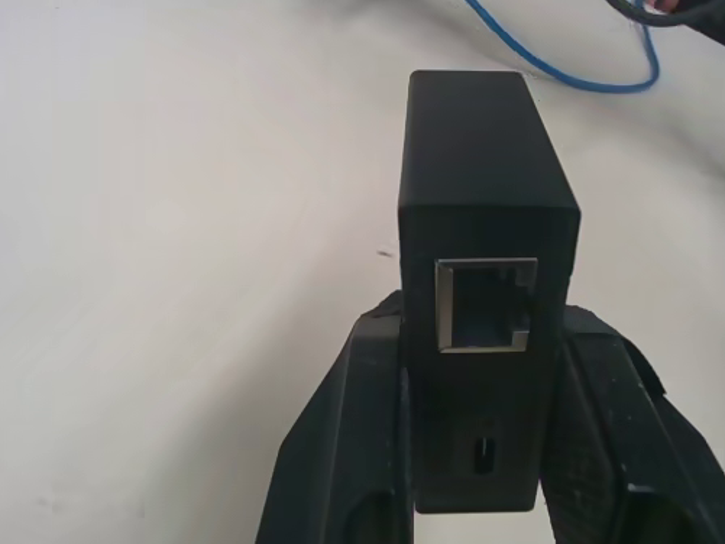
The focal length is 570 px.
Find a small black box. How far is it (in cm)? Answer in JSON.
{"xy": [488, 206], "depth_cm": 6.6}
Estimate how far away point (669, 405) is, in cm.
6.6
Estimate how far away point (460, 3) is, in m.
0.387
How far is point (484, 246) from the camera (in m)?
0.067
